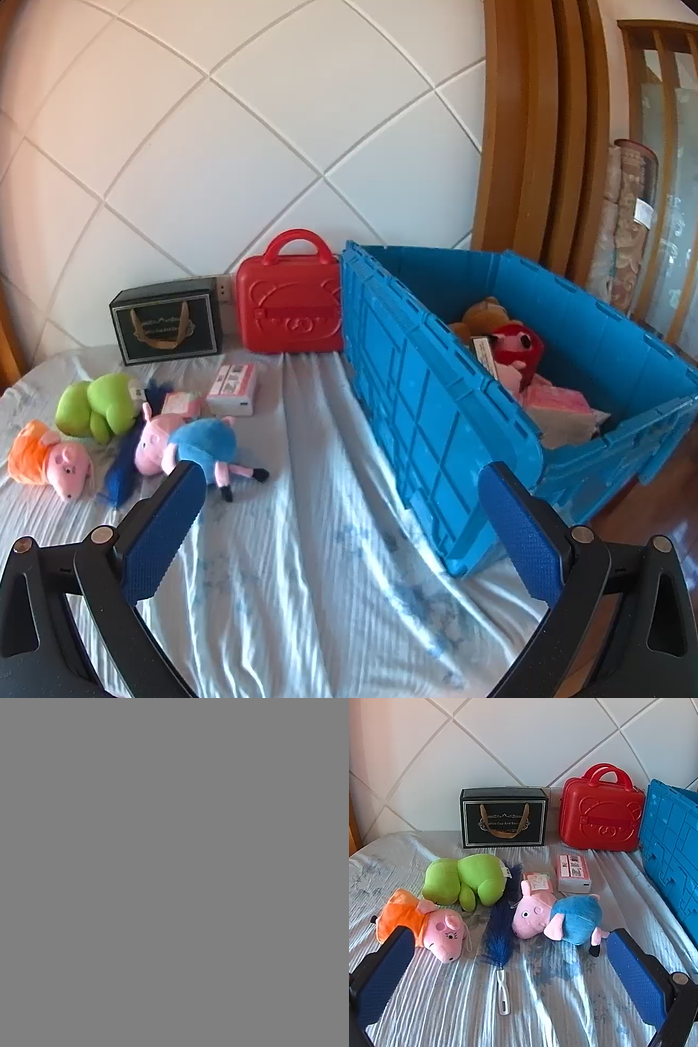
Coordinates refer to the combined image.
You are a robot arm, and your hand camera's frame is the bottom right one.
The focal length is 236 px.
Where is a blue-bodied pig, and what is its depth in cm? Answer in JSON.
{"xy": [559, 916], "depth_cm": 45.9}
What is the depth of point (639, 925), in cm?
50.4
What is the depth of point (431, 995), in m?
0.367
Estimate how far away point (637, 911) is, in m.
0.542
